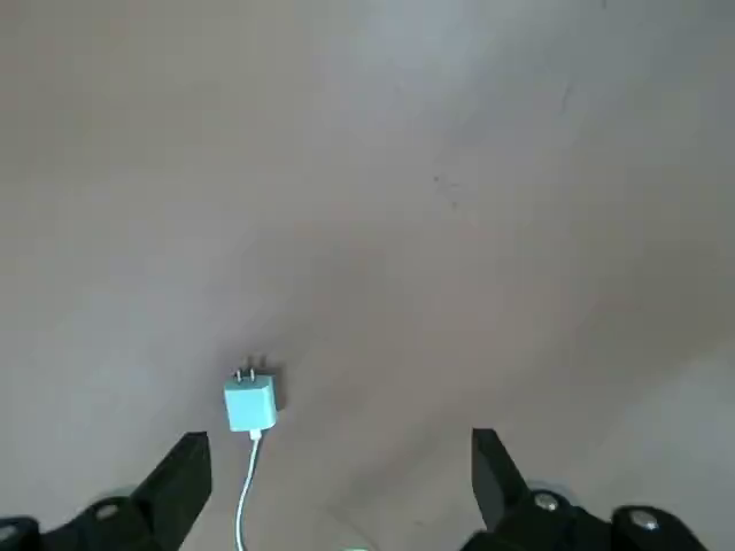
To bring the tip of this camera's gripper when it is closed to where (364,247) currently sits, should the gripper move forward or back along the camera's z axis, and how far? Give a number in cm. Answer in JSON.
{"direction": "forward", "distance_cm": 24.5}

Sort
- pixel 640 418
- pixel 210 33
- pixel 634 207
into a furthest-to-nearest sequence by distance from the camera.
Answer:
1. pixel 640 418
2. pixel 634 207
3. pixel 210 33

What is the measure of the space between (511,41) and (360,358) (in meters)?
0.306

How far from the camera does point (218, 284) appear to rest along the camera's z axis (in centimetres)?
40.4

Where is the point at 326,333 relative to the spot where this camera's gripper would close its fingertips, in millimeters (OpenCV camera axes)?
(-31, -2, 265)

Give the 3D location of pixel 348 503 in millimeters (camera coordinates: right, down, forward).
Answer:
(-22, 240, 469)

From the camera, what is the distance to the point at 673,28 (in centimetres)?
36.2

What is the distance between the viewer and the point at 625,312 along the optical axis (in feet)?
1.393

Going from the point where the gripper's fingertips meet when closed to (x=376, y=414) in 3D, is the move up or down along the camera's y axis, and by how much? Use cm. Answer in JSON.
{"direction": "down", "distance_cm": 8.3}

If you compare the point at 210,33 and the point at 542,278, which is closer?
the point at 210,33

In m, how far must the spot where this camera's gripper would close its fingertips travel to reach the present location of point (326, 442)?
0.317

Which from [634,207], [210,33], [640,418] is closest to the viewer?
[210,33]

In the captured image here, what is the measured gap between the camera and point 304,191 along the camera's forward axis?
38.6cm

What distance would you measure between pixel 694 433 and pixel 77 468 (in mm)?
638

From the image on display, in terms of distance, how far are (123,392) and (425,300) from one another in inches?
12.01

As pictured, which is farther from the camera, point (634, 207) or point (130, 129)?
point (634, 207)

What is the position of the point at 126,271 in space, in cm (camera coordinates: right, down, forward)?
(-21.8, -0.5, 39.9)

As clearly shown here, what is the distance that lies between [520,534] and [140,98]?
40.4 cm

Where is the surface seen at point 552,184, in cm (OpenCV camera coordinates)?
(16.3, -8.3, 39.2)

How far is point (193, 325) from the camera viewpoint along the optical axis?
16.30 inches

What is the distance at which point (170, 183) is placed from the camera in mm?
381

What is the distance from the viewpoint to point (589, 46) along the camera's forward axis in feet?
1.194

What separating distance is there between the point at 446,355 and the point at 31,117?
0.414m

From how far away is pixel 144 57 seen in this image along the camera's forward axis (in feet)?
1.166

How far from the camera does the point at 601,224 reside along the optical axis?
402 millimetres

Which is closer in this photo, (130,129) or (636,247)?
(130,129)

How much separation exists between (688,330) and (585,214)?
164 mm
